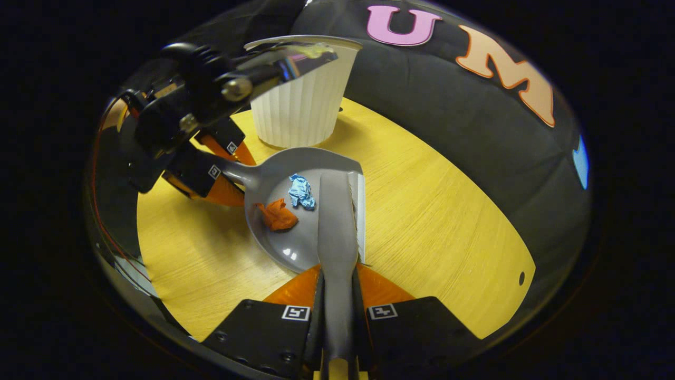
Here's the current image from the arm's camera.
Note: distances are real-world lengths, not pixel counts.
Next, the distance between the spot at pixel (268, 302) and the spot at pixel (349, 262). About 6.7 centimeters.
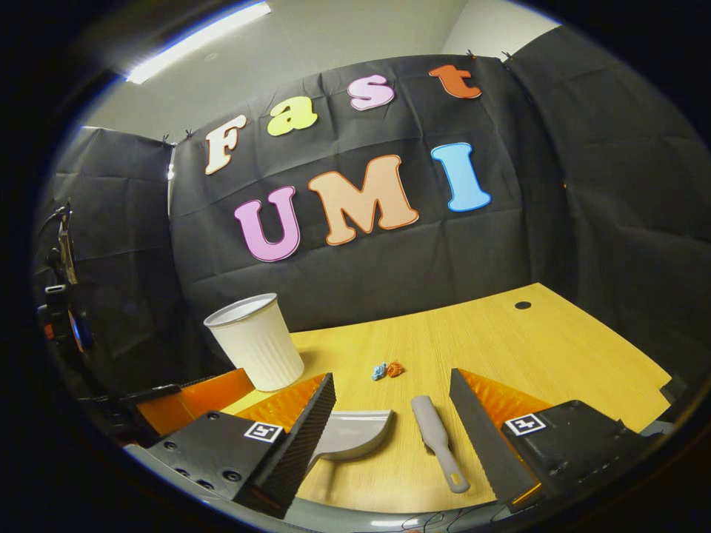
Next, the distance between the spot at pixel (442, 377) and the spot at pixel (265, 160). About 113.2 centimeters.
